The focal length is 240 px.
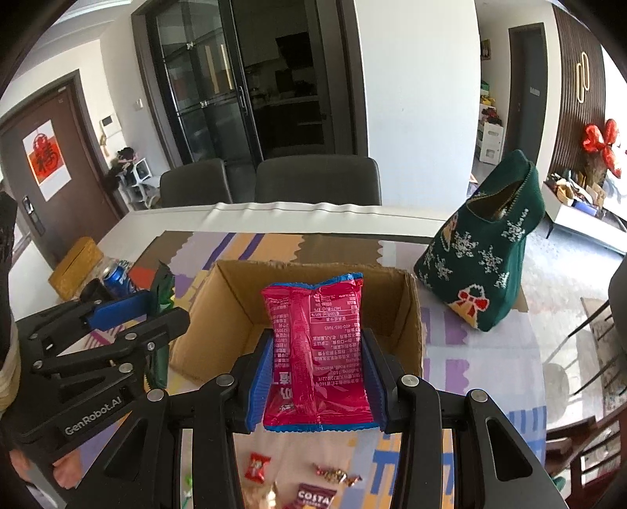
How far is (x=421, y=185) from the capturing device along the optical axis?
1.227 meters

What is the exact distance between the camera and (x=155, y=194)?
1.596 m

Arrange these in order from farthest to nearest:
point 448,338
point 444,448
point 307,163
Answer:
point 307,163
point 448,338
point 444,448

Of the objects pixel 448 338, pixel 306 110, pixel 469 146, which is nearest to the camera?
pixel 448 338

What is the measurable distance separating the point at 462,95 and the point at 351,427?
1.340 m

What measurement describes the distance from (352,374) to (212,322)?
0.220m

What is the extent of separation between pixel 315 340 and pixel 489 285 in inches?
10.95

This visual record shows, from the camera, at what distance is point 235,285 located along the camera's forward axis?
305 millimetres

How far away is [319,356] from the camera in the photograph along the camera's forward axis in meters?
0.108

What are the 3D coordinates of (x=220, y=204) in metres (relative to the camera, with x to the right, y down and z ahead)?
(-0.312, -0.208, 0.714)

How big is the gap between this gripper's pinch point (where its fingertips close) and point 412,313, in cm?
12.4

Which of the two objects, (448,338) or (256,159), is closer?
(448,338)

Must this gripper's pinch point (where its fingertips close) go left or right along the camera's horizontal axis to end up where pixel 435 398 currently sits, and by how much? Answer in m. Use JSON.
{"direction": "right", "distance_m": 0.037}

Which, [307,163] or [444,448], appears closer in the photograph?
[444,448]

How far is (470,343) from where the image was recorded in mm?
306

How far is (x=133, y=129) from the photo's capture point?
52.06 inches

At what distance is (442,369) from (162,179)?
1.130 m

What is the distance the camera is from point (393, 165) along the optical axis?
119.2 centimetres

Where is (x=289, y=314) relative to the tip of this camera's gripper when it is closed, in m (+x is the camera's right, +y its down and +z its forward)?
(-0.014, -0.014, -0.014)

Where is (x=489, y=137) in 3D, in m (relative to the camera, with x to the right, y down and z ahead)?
(2.236, -1.720, 2.179)

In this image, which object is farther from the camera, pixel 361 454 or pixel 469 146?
pixel 469 146

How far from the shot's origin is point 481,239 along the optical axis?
25.0 centimetres

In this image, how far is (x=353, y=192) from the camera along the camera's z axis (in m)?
0.618

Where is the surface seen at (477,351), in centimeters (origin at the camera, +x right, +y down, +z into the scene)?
(24.5, 12.5, 29.4)

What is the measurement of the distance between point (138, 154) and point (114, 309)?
223.1cm

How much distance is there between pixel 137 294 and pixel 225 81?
5.387 ft

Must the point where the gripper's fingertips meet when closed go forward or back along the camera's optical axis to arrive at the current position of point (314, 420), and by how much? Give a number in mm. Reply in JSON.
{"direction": "back", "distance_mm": 29}
